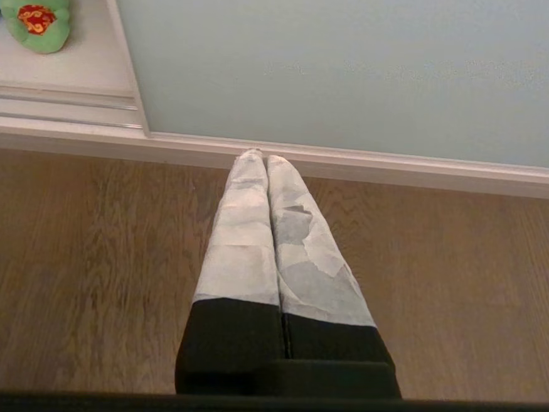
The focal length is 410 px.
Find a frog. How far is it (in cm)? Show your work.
Position in the image: (35, 1)
Edges: (1, 15), (69, 12)
Apparent size = √((69 - 1)² + (15 - 12)²) = 68 px
Physical size ≈ 12.4 cm
Distance = focal length · physical size / apparent size = 410 · 12.4 / 68 = 74.8 cm
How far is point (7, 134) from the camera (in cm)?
75.4
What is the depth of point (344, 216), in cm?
74.6
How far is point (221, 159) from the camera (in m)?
0.76
